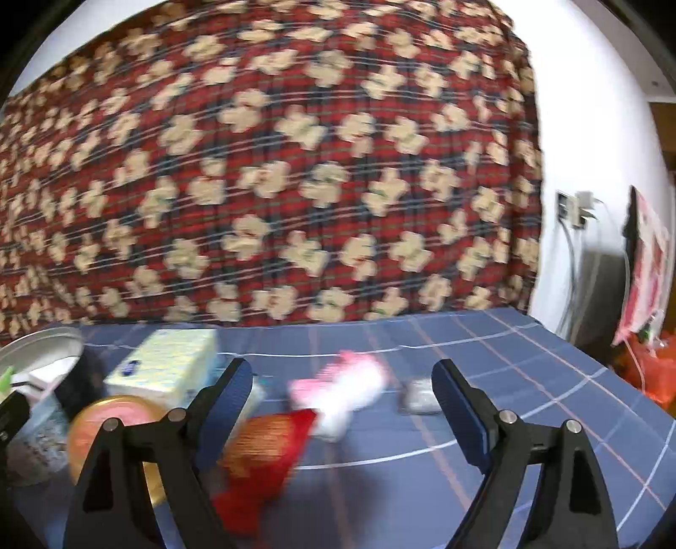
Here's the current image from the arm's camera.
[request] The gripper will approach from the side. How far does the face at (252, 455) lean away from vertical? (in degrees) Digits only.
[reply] 73
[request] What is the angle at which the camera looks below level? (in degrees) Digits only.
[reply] 13
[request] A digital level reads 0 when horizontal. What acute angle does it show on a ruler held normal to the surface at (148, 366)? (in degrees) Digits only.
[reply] 87
